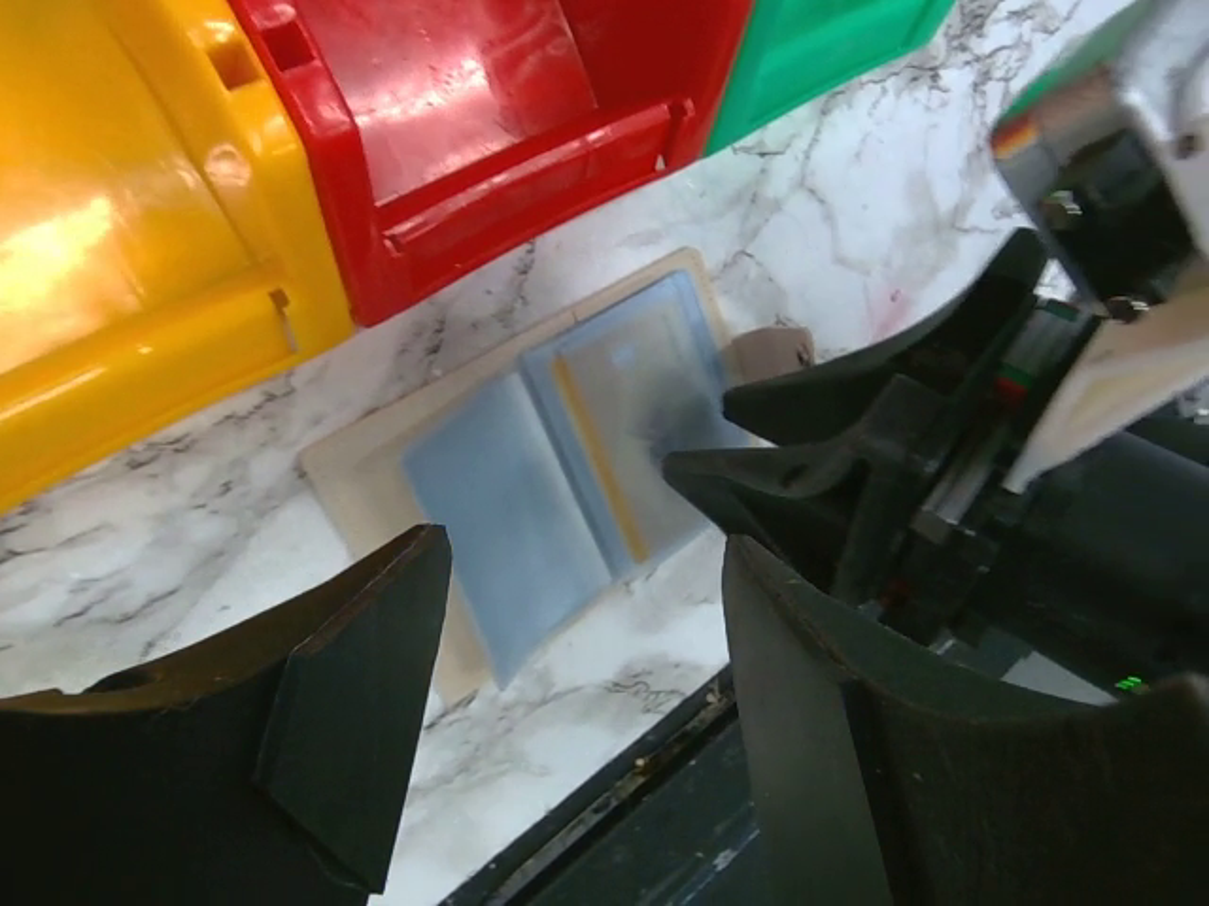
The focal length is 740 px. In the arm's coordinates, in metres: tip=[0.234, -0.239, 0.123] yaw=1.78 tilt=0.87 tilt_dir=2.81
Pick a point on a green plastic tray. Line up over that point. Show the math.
Green plastic tray: pixel (803, 48)
Where the gripper would land: (421, 477)
Error right in the image ≈ 0.111 m
Error up in the image ≈ 0.134 m
Image right, in the arm's axes = (cos(yaw), sin(yaw)) = (cos(1.78), sin(1.78)) = (-0.208, 0.978)
Image up, in the arm's axes = (-sin(yaw), cos(yaw)) = (-0.978, -0.208)
Move = error right × image right + error up × image up = 0.111 × (-0.208, 0.978) + 0.134 × (-0.978, -0.208) = (-0.154, 0.081) m
Target = tip + move = (0.234, -0.239) + (-0.154, 0.081) = (0.080, -0.158) m
Distance to move = √((-0.154)² + 0.081²) = 0.174 m
Lined up to begin with (within 0.02 m)? 0.174 ≥ 0.02, so no
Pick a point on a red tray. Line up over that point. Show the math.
Red tray: pixel (463, 123)
Where the gripper would land: (421, 477)
Error right in the image ≈ 0.016 m
Error up in the image ≈ 0.108 m
Image right, in the arm's axes = (cos(yaw), sin(yaw)) = (cos(1.78), sin(1.78)) = (-0.208, 0.978)
Image up, in the arm's axes = (-sin(yaw), cos(yaw)) = (-0.978, -0.208)
Move = error right × image right + error up × image up = 0.016 × (-0.208, 0.978) + 0.108 × (-0.978, -0.208) = (-0.109, -0.007) m
Target = tip + move = (0.234, -0.239) + (-0.109, -0.007) = (0.125, -0.246) m
Distance to move = √((-0.109)² + (-0.007)²) = 0.109 m
Lined up to begin with (within 0.02 m)? 0.109 ≥ 0.02, so no
